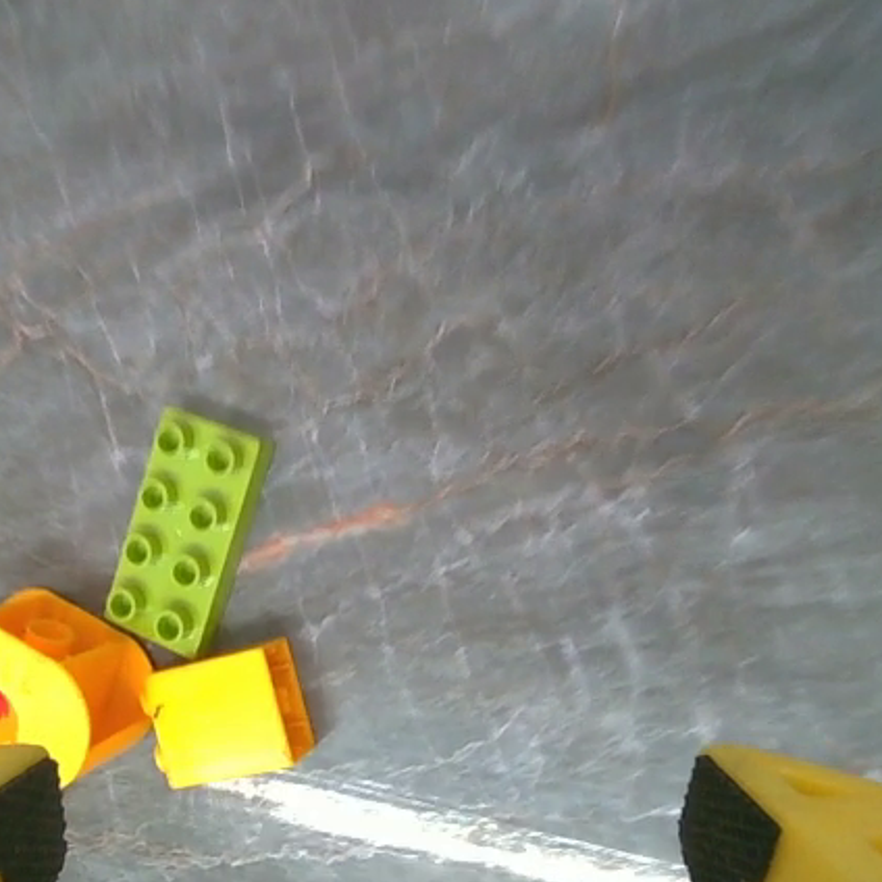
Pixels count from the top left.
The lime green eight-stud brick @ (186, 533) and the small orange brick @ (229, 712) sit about 1.9 inches from each other.
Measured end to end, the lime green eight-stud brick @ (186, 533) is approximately 2.5 inches.
